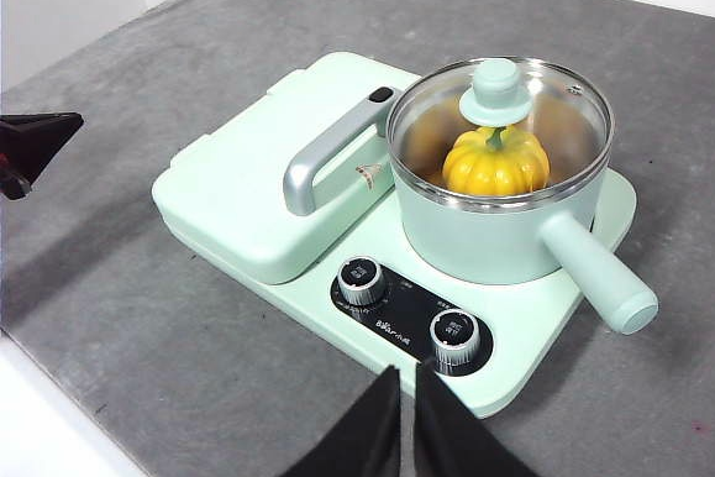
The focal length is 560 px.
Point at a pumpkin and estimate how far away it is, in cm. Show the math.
Pixel: (492, 162)
Opposite edges: (444, 165), (547, 157)
Size in the image = sqrt((547 - 444)^2 + (165 - 157)^2) = 103 px
Actual size ≈ 7.9 cm
Depth = focal length * actual size / size in the image = 560 * 7.9 / 103 = 43.0 cm
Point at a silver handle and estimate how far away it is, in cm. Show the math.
Pixel: (372, 110)
Opposite edges: (285, 203), (391, 88)
Size in the image = sqrt((391 - 285)^2 + (203 - 88)^2) = 156 px
Actual size ≈ 13.2 cm
Depth = focal length * actual size / size in the image = 560 * 13.2 / 156 = 47.4 cm
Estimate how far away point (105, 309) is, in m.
0.511
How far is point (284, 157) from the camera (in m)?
0.480
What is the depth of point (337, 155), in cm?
44.7
